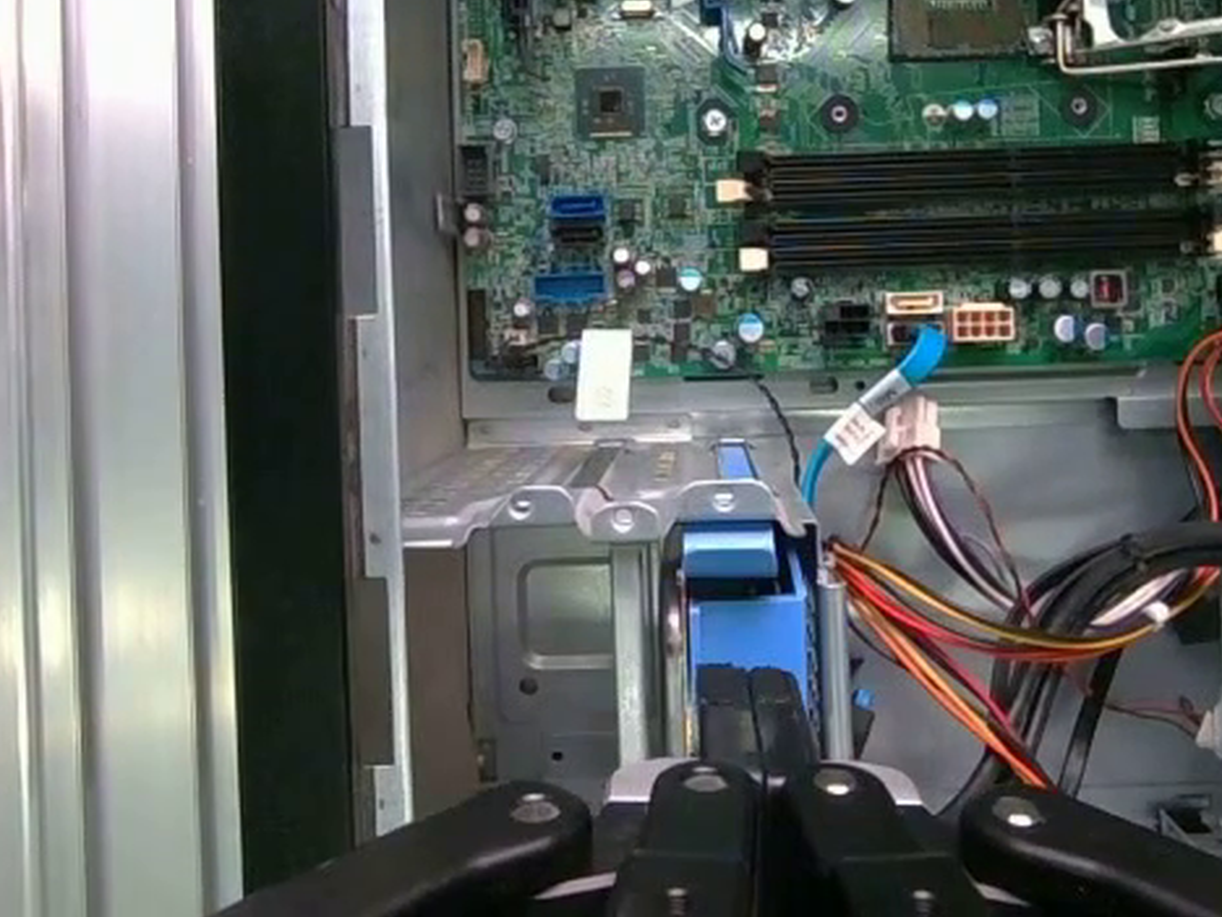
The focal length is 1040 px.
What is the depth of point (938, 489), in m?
0.329
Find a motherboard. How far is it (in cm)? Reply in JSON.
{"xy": [771, 121], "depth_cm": 32.2}
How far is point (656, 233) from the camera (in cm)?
32.3
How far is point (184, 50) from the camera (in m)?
0.345
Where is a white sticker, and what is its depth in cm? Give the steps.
Pixel: (604, 356)
Edges: (603, 330), (603, 421)
Span in pixels = 421 - 330 = 91 px
Real span ≈ 2.4 cm
Distance from the camera = focal length * real span / span in pixels = 1040 * 2.4 / 91 = 27.4 cm
